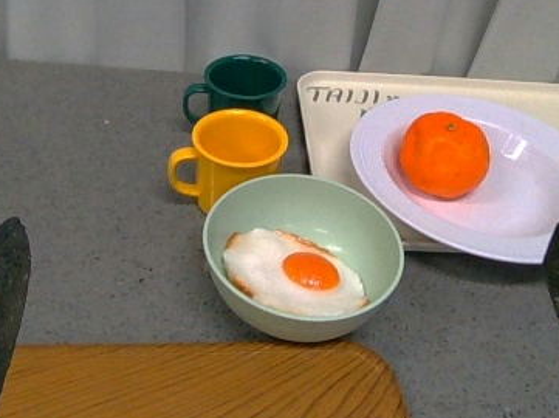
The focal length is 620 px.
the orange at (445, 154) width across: 0.07 m.
